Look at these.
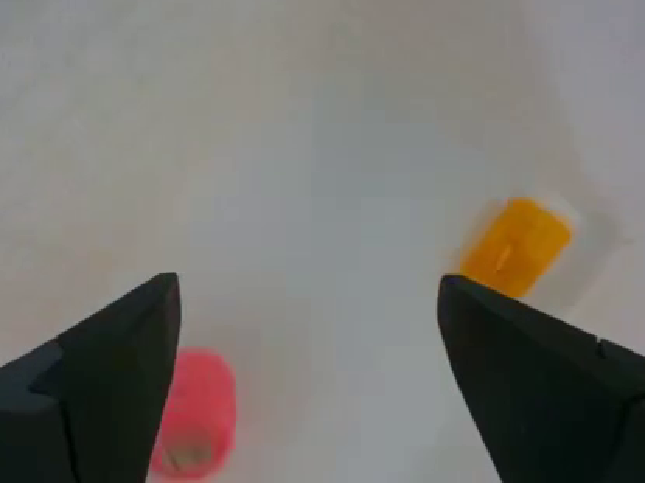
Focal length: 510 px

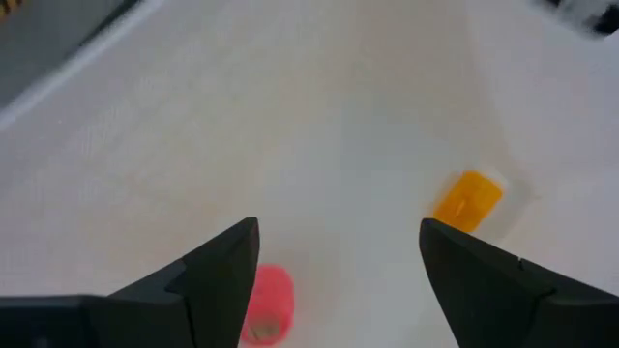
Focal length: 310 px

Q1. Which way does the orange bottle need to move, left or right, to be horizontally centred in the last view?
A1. Left.

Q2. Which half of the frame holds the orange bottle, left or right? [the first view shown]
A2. Right.

